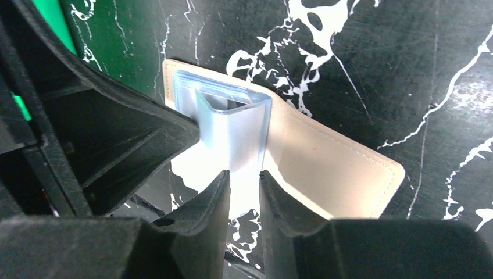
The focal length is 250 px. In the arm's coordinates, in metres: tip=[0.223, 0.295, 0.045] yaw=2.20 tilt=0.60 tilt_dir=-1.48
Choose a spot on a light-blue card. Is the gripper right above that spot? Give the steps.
Light-blue card: pixel (232, 130)
Where the gripper would land: (264, 150)
Gap right in the image ~ -0.012 m
Gap up in the image ~ 0.022 m
Image right, in the arm's axes = (cos(yaw), sin(yaw)) = (cos(2.20), sin(2.20)) = (-0.589, 0.808)
Image up, in the arm's axes = (-sin(yaw), cos(yaw)) = (-0.808, -0.589)
Move = gap right * image right + gap up * image up = -0.012 * (-0.589, 0.808) + 0.022 * (-0.808, -0.589) = (-0.011, -0.023) m
New position = tip + move = (0.223, 0.295) + (-0.011, -0.023) = (0.212, 0.272) m
Length of the move = sqrt((-0.011)**2 + (-0.023)**2) = 0.025 m
Lined up (within 0.02 m)? 0.025 >= 0.02, so no
